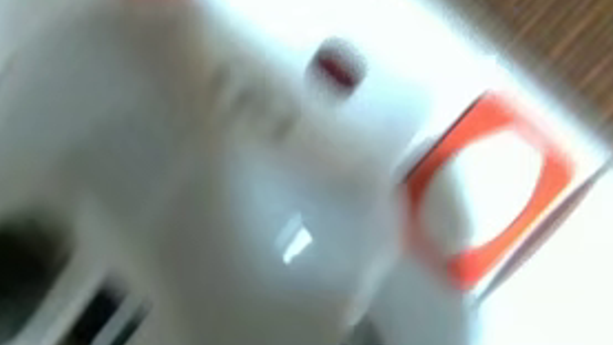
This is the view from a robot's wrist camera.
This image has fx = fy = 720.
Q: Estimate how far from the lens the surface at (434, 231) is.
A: 0.097 m
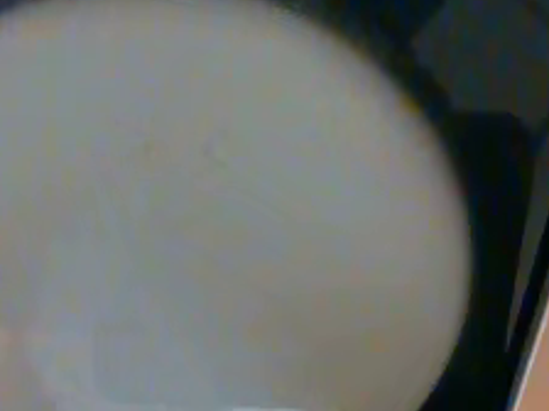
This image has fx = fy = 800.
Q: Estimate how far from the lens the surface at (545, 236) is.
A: 0.084 m
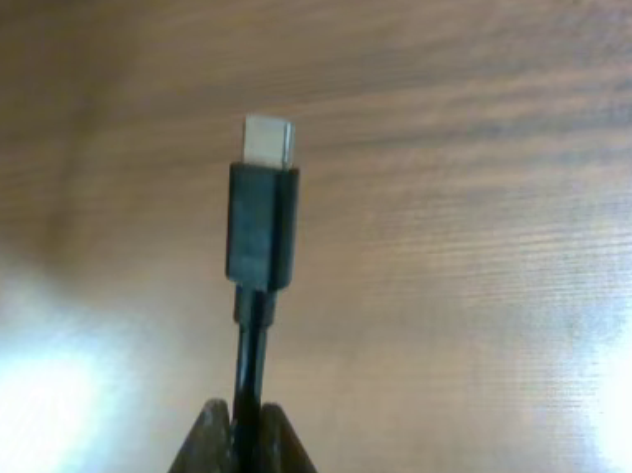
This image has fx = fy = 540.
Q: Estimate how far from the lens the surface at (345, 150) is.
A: 0.183 m
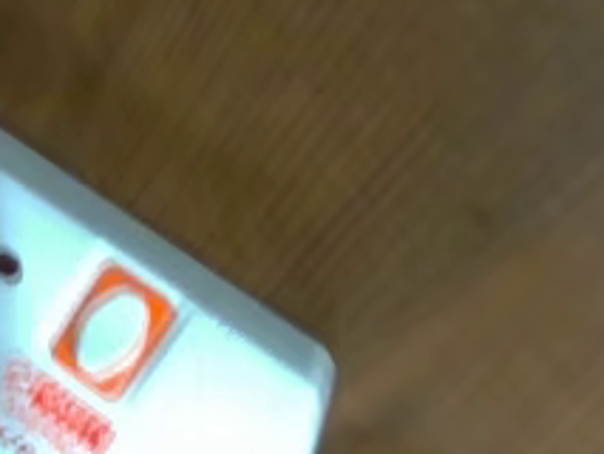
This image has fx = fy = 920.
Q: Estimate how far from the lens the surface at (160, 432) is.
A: 0.178 m
